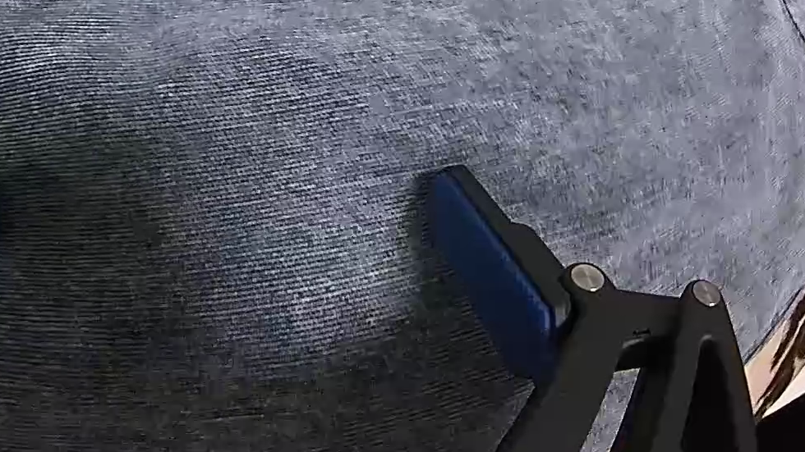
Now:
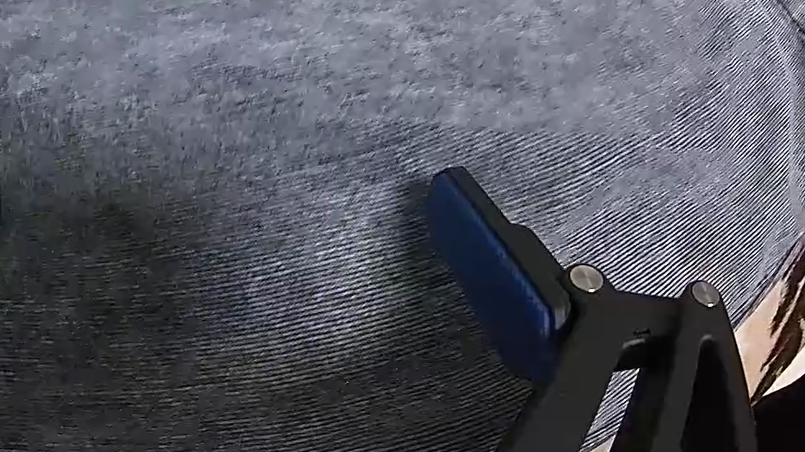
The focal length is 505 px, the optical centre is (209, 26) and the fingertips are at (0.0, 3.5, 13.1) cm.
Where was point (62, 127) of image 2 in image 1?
[82, 115]
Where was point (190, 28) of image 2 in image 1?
[233, 5]
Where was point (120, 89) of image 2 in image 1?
[153, 73]
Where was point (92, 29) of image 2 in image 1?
out of view
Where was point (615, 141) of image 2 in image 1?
[667, 171]
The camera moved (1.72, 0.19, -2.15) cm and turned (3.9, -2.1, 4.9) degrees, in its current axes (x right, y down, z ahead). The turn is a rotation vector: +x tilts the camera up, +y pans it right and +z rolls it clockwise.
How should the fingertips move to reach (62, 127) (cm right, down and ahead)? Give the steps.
Match in image 1: (82, 115)
Lens distortion: small
Corrected for the turn = (82, 115) rotated by (-3.9, 2.1, -4.9) degrees = (109, 160)
Disparity in x = 109 - 62 = 47 px
Pixels from centre = 109 - 209 = -100 px
Depth = (focal length × move right - pixels from centre × move ahead) / disparity = (505 × 1.72 - (-100) × (-2.15)) / 47 = (868.6 - 215) / 47 = 653.6 / 47 = 13.9 cm
Right of the camera ≈ -4.2 cm
Down from the camera ≈ 2.9 cm
Offset = (right, down, depth) - fingertips = (-4.2, 2.9, 13.9) - (0.0, 3.5, 13.1) = (-4.2, -0.6, 0.8) cm
Is that point where the fingertips would close? maybe
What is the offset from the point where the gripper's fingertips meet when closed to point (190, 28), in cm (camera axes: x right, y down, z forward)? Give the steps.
Match in image 1: (233, 5)
Lens distortion: small
Corrected for the turn = (233, 5) rotated by (-3.9, 2.1, -4.9) degrees = (251, 37)
Disparity in x = 251 - 190 = 61 px
Pixels from centre = 251 - 209 = 42 px
Depth = (focal length × move right - pixels from centre × move ahead) / disparity = (505 × 1.72 - 42 × (-2.15)) / 61 = (868.6 - (-90.3)) / 61 = 958.9 / 61 = 15.7 cm
Right of the camera = (x - centre x) × depth / focal length = (190 - 209) × 15.7 / 505 = -0.6 cm
Down from the camera = (y - centre y) × depth / focal length = (28 - 26) × 15.7 / 505 = 0.1 cm
Offset = (right, down, depth) - fingertips = (-0.6, 0.1, 15.7) - (0.0, 3.5, 13.1) = (-0.6, -3.4, 2.6) cm
Is that point where the fingertips would close? no
